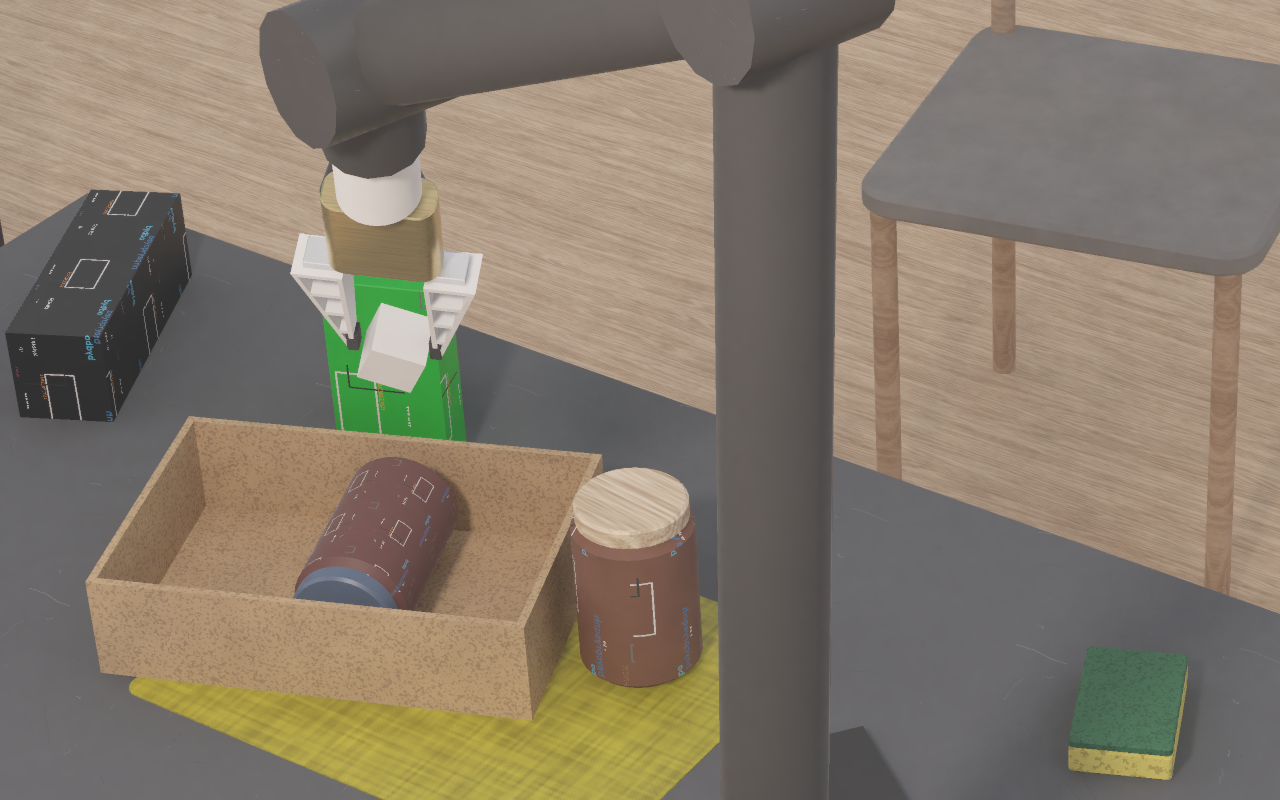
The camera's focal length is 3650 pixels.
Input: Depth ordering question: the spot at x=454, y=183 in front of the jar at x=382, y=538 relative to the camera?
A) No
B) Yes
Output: A
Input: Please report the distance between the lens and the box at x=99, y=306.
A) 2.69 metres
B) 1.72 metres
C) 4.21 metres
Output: A
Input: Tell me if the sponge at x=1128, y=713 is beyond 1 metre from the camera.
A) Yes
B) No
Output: A
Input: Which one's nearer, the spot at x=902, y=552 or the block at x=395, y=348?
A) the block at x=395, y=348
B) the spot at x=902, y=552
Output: A
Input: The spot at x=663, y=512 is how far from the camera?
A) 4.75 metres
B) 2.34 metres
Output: B
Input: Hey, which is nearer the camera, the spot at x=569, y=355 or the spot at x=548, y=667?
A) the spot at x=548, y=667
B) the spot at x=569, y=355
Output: A
